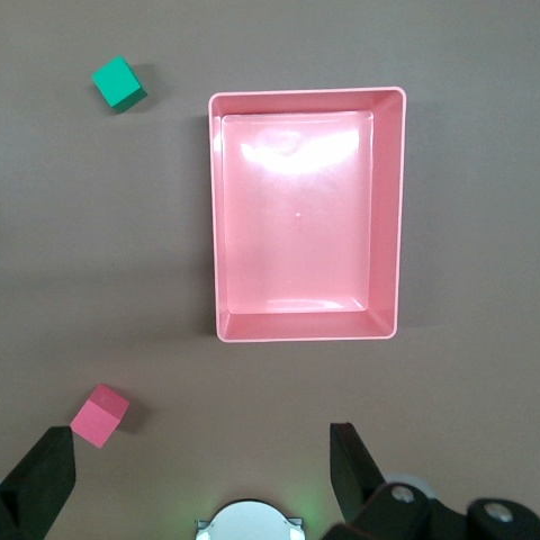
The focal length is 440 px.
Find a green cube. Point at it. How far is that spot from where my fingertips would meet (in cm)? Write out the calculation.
Where the fingertips would meet: pixel (202, 430), depth ≈ 16.4 cm
Green cube: pixel (117, 81), depth ≈ 57.5 cm
Forward = object depth - fingertip depth = 57.5 - 16.4 = 41.1 cm
Right of the fingertips ≈ -13.9 cm
Down from the fingertips ≈ -31.2 cm
Total distance = sqrt(forward^2 + right^2 + down^2) = sqrt(41.1^2 + (-13.9)^2 + (-31.2)^2) = 53.4 cm
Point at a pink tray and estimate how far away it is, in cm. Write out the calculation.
Pixel: (307, 163)
Opposite edges: (307, 92), (313, 339)
Span in the image = sqrt((313 - 307)^2 + (339 - 92)^2) = 247 px
True span ≈ 32.5 cm
Distance from the camera = focal length * true span / span in the image = 440 * 32.5 / 247 = 57.9 cm
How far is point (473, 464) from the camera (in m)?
0.724
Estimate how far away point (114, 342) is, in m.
0.700
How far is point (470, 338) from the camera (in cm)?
68.1
